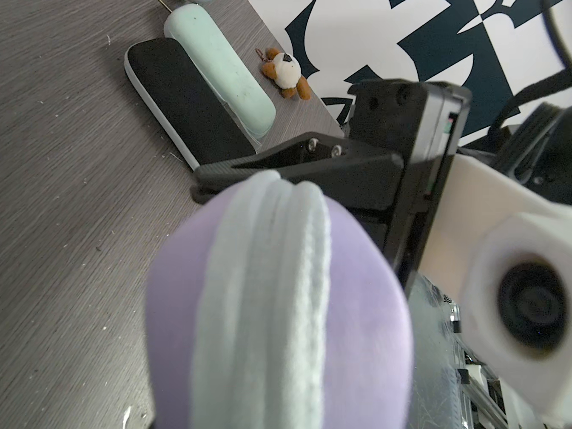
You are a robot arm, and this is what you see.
Question: What distance is the surface at (x=488, y=305) from the camera at?
Answer: approx. 8.1 centimetres

Question: how far apart the surface at (x=563, y=278) and the surface at (x=149, y=101)
Answer: approx. 31.4 centimetres

Question: Check whether the distance from the camera to the surface at (x=554, y=219) exceeds 13 centimetres.
Answer: no

Question: How far is the surface at (x=433, y=202) from the surface at (x=488, y=305)?
Answer: approx. 5.4 centimetres

Question: How much more depth does the surface at (x=162, y=171) have than the surface at (x=563, y=278)?
Answer: approx. 22.3 centimetres

Question: I need to know: is the surface at (x=433, y=202) over 20 centimetres from the camera?
Answer: no

Question: Looking at this photo, what's the depth of the surface at (x=149, y=101)?
Answer: approx. 27.7 centimetres

